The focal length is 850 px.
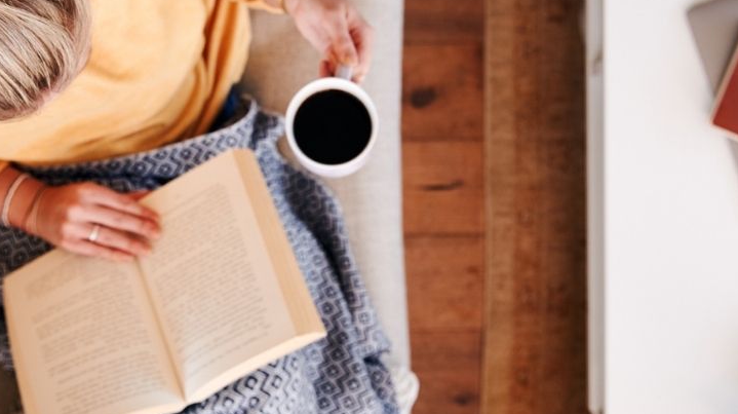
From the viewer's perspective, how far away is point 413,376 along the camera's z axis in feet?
3.65

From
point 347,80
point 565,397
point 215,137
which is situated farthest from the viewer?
point 565,397

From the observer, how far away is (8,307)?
96 cm

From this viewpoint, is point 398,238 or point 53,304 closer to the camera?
point 53,304

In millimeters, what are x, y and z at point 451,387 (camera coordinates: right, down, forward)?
(143, 317, 1518)

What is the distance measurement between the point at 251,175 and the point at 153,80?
166 millimetres

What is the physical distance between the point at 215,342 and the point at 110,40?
34 centimetres

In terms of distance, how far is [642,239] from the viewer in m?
1.00

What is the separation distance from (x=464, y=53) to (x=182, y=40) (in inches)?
27.0

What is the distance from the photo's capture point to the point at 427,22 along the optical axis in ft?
5.00

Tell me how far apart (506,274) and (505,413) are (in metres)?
0.24

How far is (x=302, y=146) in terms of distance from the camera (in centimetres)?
83

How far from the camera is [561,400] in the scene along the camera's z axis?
4.96 feet

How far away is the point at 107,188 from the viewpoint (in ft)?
3.17

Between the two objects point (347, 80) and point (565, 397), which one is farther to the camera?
point (565, 397)

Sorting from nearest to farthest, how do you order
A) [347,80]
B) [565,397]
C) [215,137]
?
[347,80] < [215,137] < [565,397]

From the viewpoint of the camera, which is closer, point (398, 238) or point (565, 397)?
point (398, 238)

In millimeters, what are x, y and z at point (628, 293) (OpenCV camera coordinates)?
(300, 100, 1010)

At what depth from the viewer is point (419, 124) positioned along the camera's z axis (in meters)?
1.52

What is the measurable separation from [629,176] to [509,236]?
526 mm

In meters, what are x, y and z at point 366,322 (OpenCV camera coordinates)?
(0.00, 0.14, 1.07)

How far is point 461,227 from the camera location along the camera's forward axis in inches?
59.8

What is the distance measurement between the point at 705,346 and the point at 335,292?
44 centimetres
